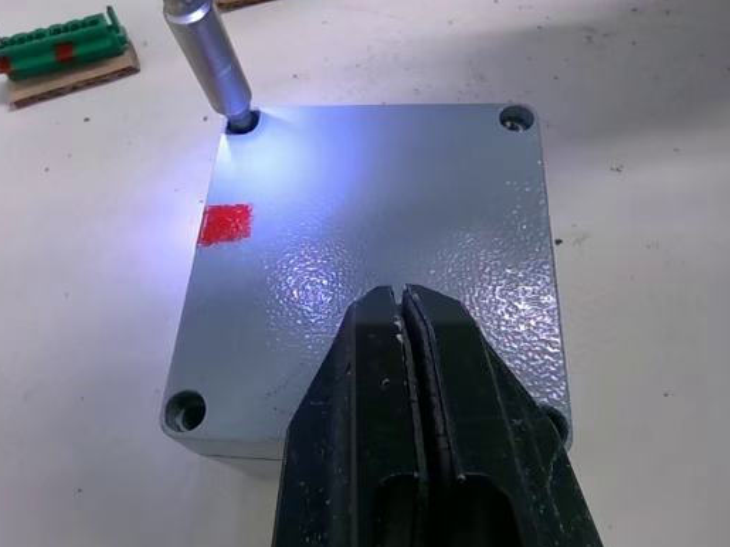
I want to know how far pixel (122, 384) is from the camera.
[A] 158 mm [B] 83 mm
[A] 158 mm
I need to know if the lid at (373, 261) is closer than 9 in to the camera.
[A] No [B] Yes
[B] Yes
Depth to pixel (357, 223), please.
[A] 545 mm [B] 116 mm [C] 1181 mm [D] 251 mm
[B] 116 mm
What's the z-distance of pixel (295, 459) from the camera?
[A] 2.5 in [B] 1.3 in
[A] 2.5 in
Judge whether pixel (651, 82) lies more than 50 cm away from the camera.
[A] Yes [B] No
[B] No
